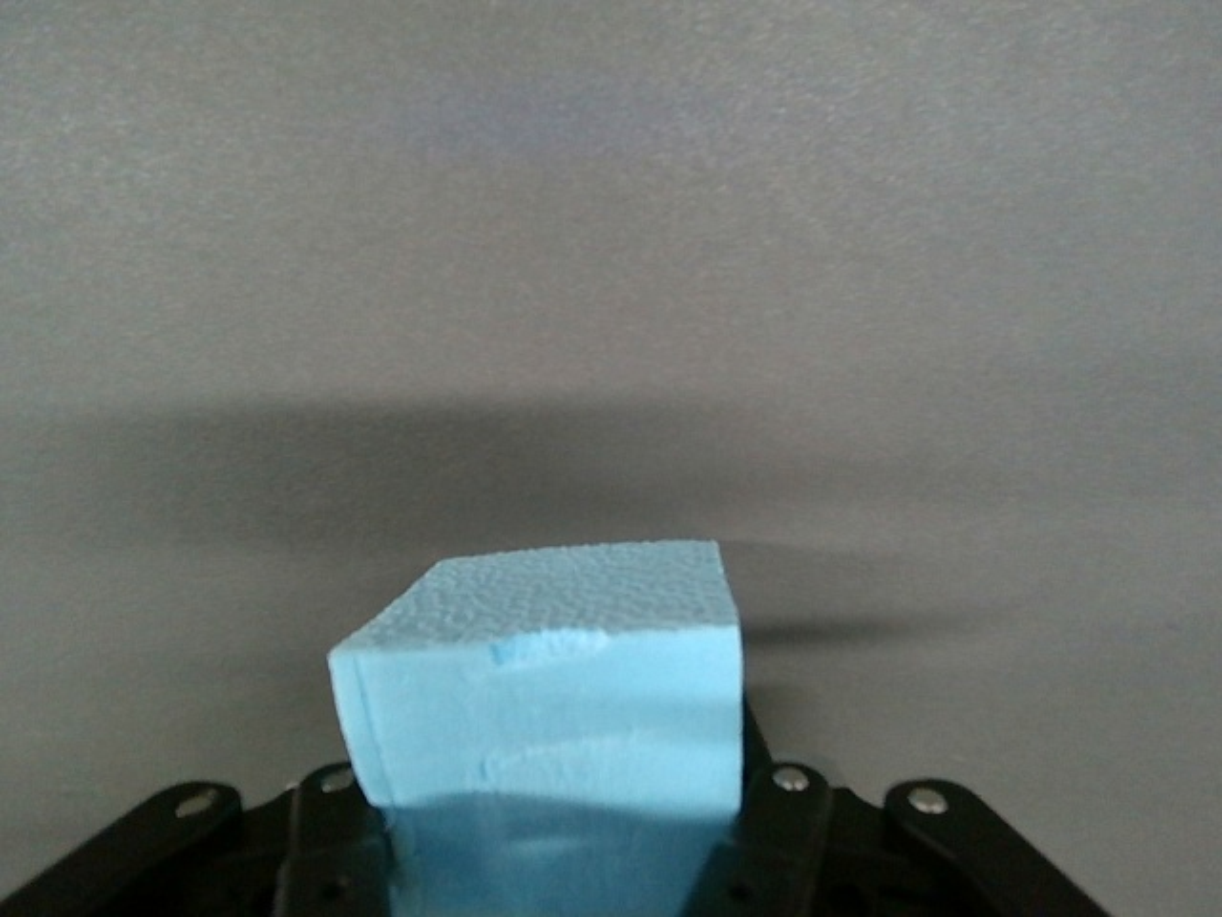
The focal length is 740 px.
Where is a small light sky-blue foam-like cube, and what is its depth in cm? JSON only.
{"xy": [541, 705], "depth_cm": 10.1}
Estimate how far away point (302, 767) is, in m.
0.17
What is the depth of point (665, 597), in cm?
11.7
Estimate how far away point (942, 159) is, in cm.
13.7
